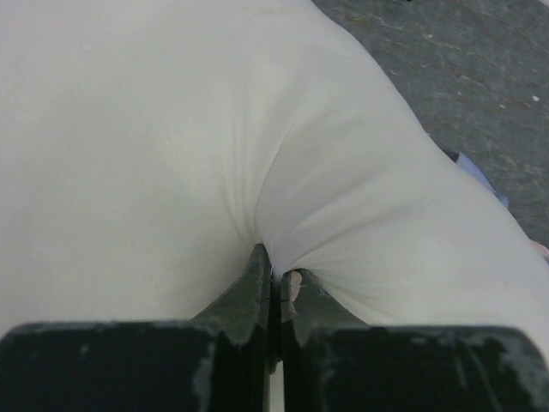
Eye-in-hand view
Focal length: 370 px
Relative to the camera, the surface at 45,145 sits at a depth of 19.6 cm.
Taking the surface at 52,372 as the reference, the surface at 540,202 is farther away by 39.4 cm.
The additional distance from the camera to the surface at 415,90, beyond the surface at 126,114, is 22.9 cm.
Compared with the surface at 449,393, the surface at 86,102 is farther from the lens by 16.7 cm.
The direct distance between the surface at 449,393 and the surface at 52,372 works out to 3.3 cm.
